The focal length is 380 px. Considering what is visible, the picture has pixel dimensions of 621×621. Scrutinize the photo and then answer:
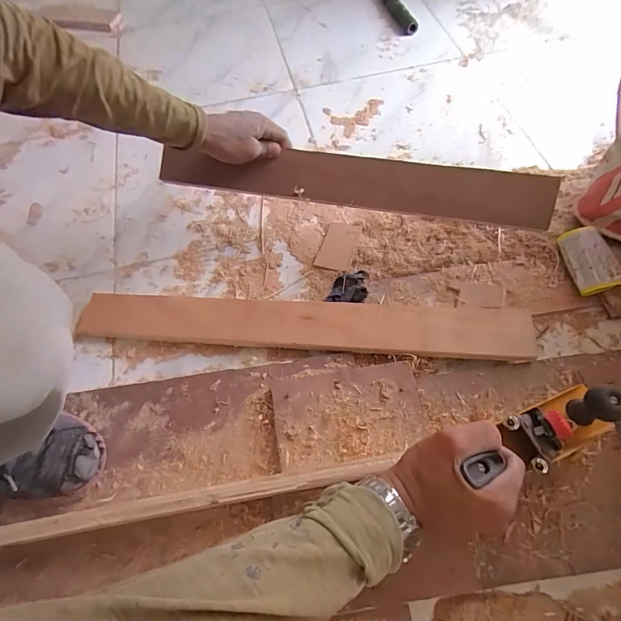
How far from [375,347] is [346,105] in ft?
2.24

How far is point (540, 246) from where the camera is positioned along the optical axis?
0.62 metres

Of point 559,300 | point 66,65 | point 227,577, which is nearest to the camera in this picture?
point 227,577

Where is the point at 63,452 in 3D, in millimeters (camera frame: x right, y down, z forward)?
(-298, 172, 440)

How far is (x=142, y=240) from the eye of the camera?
2.216 feet

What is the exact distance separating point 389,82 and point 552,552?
98.9 cm

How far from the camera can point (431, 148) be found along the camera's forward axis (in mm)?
821

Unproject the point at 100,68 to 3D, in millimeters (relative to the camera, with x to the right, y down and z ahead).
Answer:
(-226, -259, 411)

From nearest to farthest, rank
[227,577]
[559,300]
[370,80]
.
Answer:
[227,577]
[559,300]
[370,80]

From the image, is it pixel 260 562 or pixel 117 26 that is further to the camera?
pixel 117 26

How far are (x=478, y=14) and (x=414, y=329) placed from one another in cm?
109.3

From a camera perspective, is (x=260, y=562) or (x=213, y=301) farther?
(x=213, y=301)

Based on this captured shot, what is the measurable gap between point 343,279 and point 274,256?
12.9 cm

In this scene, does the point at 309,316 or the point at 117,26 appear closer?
the point at 309,316

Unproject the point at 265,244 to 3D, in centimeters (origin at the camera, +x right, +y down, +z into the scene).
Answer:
(-8.0, -11.4, 66.0)

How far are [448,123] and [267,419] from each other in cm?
75.6

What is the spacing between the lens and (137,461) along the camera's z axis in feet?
1.53

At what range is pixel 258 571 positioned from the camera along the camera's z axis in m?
0.23

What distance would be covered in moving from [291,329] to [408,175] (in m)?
0.26

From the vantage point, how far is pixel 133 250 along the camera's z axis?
2.183 feet

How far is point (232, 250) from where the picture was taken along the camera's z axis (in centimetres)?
66.3

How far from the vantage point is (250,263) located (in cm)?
64.4

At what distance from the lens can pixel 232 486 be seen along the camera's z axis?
1.273ft
